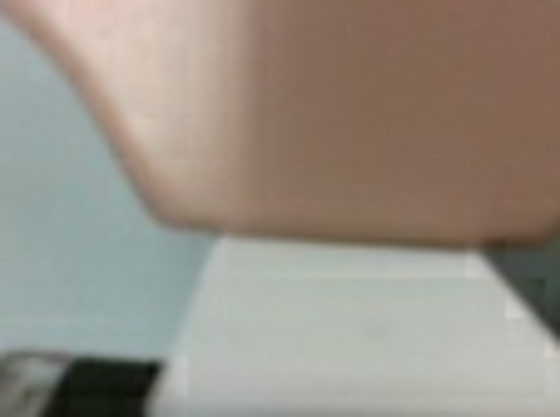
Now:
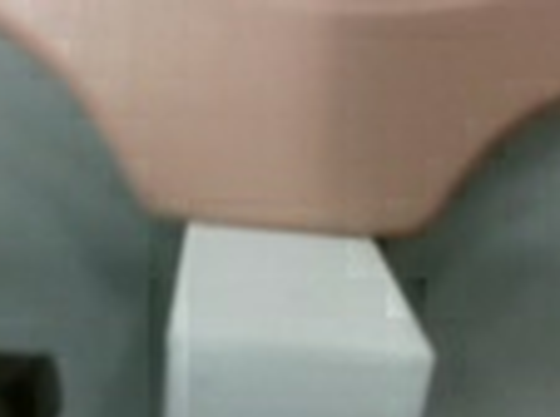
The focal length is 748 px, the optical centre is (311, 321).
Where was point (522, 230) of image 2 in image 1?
out of view
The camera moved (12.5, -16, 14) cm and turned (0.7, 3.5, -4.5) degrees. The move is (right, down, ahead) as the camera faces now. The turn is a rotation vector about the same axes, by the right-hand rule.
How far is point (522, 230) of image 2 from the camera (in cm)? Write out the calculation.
In image 1: out of view, so can't triangulate
Depth by eye ~ 9.9 cm
